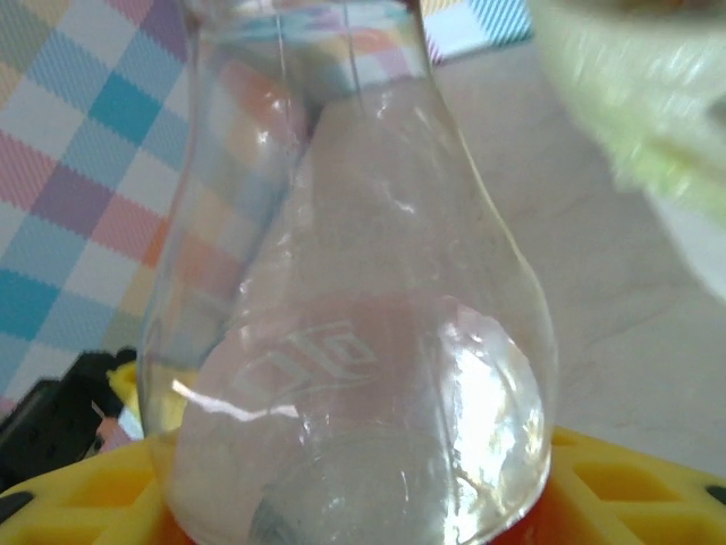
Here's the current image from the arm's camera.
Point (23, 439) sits 220mm from the camera.
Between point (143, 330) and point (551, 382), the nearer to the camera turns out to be point (551, 382).
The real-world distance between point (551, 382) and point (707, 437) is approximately 114mm.
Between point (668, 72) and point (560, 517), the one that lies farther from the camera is point (668, 72).
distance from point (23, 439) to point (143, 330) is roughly 584mm
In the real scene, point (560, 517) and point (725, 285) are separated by 344mm, point to point.
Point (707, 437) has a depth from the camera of 319mm.
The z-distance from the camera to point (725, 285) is 316mm.
